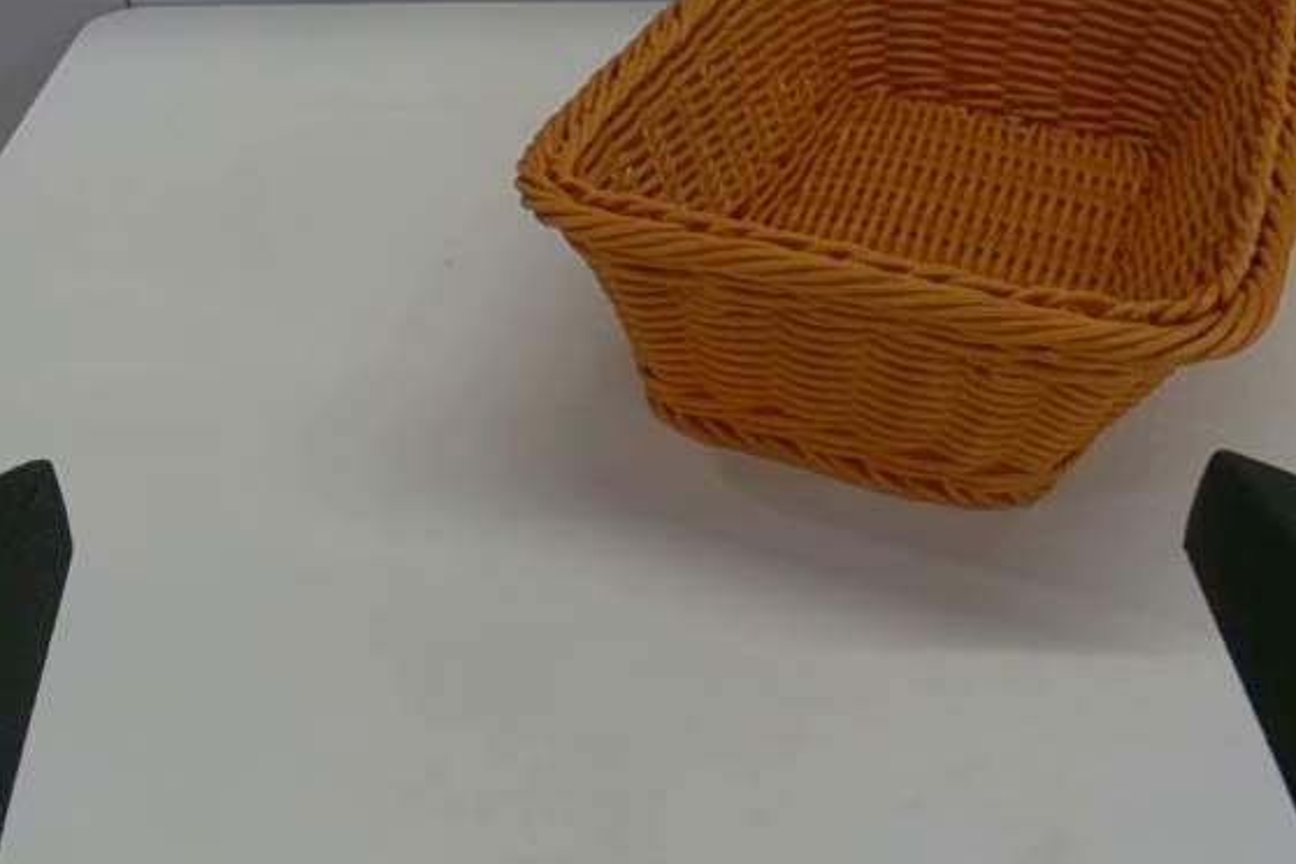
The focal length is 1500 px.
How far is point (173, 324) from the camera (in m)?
0.498
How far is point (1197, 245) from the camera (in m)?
0.416
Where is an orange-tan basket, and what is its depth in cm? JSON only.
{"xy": [937, 175], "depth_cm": 55.7}
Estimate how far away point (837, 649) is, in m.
0.397
